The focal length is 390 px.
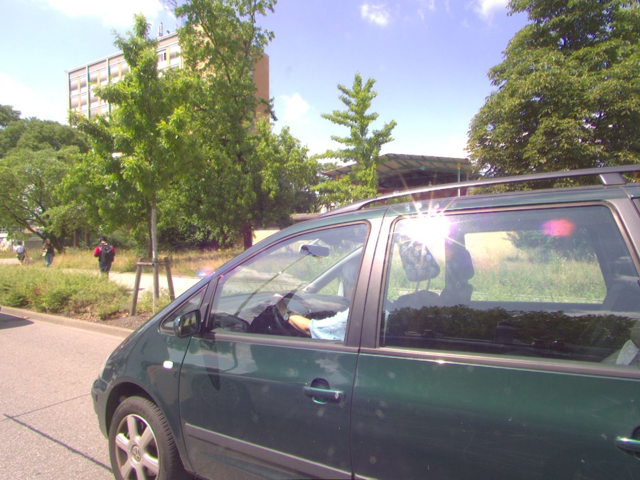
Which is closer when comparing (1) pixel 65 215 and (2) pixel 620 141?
(2) pixel 620 141

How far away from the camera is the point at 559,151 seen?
12.1m

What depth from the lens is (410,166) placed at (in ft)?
160

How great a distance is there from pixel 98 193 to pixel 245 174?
7549 millimetres

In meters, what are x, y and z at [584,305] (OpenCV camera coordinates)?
(1.70, 0.41, 2.51)

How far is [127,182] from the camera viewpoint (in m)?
7.67

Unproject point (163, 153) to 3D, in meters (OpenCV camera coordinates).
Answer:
(-2.98, -1.58, 7.55)

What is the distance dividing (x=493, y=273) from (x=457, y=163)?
41761 millimetres

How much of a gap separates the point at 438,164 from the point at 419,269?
45.3 metres

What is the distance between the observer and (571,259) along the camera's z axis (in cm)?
137

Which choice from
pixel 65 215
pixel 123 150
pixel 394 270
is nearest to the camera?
pixel 394 270

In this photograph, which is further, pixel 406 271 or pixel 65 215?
pixel 65 215

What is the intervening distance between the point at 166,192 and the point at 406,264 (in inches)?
324

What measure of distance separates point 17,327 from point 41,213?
94.2ft

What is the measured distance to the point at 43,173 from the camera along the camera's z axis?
2755 cm

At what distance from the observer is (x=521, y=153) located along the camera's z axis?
13391 millimetres

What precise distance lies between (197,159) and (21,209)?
26.1 meters

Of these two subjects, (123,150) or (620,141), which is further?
(620,141)

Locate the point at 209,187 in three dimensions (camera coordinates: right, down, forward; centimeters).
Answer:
(-540, -249, 1931)

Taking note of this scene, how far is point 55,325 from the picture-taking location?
7894 millimetres

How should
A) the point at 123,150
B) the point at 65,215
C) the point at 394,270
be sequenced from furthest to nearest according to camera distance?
1. the point at 65,215
2. the point at 123,150
3. the point at 394,270

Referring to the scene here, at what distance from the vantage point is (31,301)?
9778 millimetres

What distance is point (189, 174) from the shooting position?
8.47m
